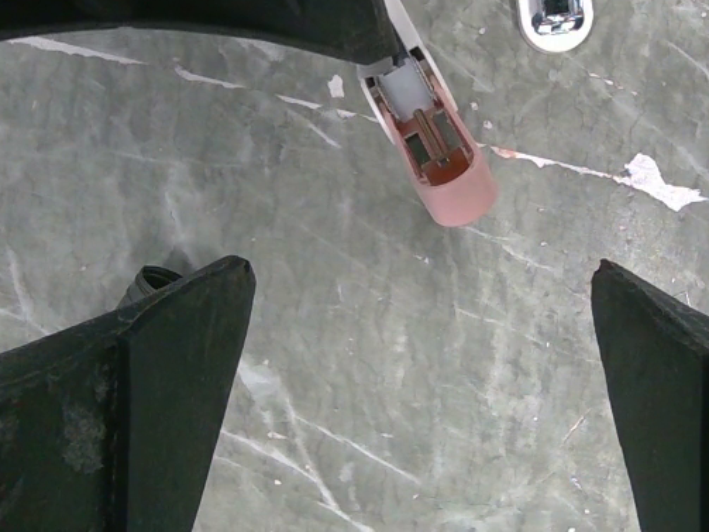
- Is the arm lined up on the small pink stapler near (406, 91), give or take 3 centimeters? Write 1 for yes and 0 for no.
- 1
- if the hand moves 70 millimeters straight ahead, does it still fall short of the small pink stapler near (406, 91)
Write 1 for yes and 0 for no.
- 1
